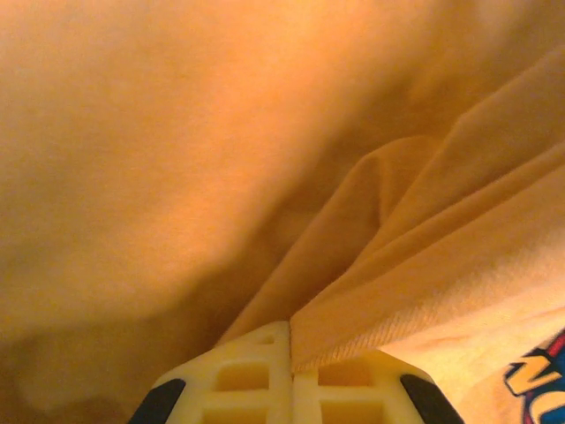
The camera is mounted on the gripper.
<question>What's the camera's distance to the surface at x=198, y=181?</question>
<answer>10.6cm.</answer>
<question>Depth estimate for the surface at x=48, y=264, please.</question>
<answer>9.2cm.</answer>
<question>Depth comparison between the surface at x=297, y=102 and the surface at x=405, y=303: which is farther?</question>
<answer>The surface at x=297, y=102.</answer>
